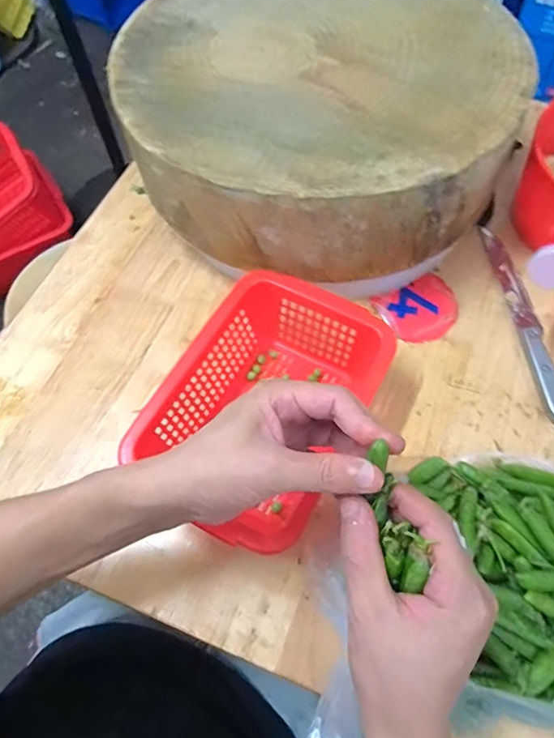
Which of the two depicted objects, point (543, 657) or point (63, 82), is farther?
point (63, 82)

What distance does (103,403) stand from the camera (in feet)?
1.649

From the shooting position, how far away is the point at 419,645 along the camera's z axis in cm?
24.7

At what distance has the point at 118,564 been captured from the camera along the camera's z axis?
16.95 inches

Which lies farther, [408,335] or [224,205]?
[408,335]

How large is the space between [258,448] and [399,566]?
10.3 centimetres

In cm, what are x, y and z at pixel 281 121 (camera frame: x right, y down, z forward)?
(0.4, -22.9, 46.8)

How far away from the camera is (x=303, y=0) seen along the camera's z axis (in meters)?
0.557

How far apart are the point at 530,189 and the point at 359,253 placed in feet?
0.780

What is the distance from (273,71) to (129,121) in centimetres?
15.5

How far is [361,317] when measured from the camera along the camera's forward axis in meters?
0.449

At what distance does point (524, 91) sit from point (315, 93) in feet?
0.641

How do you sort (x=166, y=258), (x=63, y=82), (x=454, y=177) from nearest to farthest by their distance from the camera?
1. (x=454, y=177)
2. (x=166, y=258)
3. (x=63, y=82)

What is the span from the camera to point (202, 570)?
430 millimetres

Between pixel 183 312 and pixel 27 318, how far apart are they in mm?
170

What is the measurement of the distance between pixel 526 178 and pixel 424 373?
0.258m

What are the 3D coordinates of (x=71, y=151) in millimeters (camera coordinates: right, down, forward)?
(-712, -754, 1777)

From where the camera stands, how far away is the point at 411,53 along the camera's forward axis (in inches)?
20.28

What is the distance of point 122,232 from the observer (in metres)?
0.609

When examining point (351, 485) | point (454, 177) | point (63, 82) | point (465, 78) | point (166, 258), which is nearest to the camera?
point (351, 485)

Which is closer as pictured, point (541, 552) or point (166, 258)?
point (541, 552)

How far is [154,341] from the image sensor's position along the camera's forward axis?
53.3cm

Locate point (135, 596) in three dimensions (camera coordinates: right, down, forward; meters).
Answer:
(-0.118, 0.191, 0.417)
